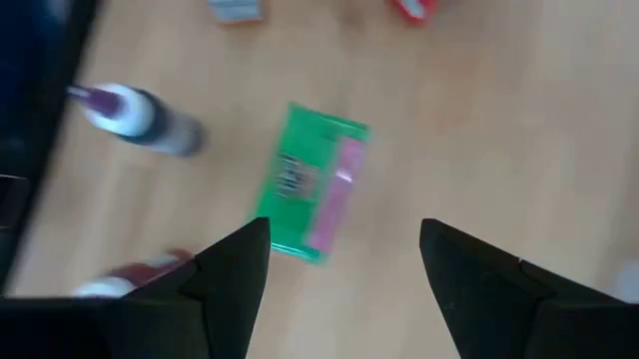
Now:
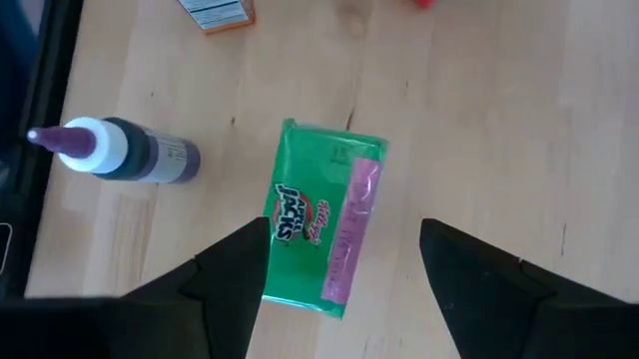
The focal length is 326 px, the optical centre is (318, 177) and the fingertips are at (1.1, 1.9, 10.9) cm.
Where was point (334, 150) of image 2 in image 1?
[328, 129]
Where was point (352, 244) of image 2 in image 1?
[336, 204]
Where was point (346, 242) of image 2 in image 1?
[332, 202]
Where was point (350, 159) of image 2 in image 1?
[340, 137]
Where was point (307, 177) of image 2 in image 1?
[304, 147]
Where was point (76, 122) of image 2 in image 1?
[108, 87]
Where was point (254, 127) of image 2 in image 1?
[256, 112]
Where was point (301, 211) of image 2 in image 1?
[298, 174]
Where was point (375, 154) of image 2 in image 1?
[361, 136]
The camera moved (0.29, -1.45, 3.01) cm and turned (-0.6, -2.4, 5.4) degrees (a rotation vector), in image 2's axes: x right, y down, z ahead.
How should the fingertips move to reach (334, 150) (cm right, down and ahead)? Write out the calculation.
Same point in image 1: (328, 129)
Lens distortion: small
Without the rotation = (328, 129) rotated by (0.6, 2.4, -5.4) degrees = (337, 124)
Disparity in y = 124 - 150 = -26 px
Pixels from centre = 124 - 177 = -53 px
Depth = (focal length × move down - pixels from centre × move ahead) / disparity = (326 × (-1.45) - (-53) × 3.01) / (-26) = (-472.7 - (-159.53)) / (-26) = -313.17 / (-26) = 12.0 cm
Right of the camera = (x - centre x) × depth / focal length = (334 - 318) × 12.0 / 326 = 0.6 cm
Down from the camera = (y - centre y) × depth / focal length = (150 - 177) × 12.0 / 326 = -1.0 cm
From the fingertips = (right, down, depth) - fingertips = (0.6, -1.0, 12.0) - (1.1, 1.9, 10.9) = (-0.5, -2.9, 1.1) cm
Between the fingers? no
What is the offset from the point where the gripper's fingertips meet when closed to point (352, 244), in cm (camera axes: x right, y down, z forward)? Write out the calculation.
Same point in image 1: (336, 204)
Lens distortion: small
Without the rotation = (336, 204) rotated by (0.6, 2.4, -5.4) degrees = (352, 198)
Disparity in y = 198 - 244 = -46 px
Pixels from centre = 198 - 177 = 21 px
Depth = (focal length × move down - pixels from centre × move ahead) / disparity = (326 × (-1.45) - 21 × 3.01) / (-46) = (-472.7 - 63.21) / (-46) = -535.91 / (-46) = 11.7 cm
Right of the camera = (x - centre x) × depth / focal length = (352 - 318) × 11.7 / 326 = 1.2 cm
Down from the camera = (y - centre y) × depth / focal length = (244 - 177) × 11.7 / 326 = 2.4 cm
From the fingertips = (right, down, depth) - fingertips = (1.2, 2.4, 11.7) - (1.1, 1.9, 10.9) = (0.1, 0.5, 0.8) cm
Between the fingers? maybe
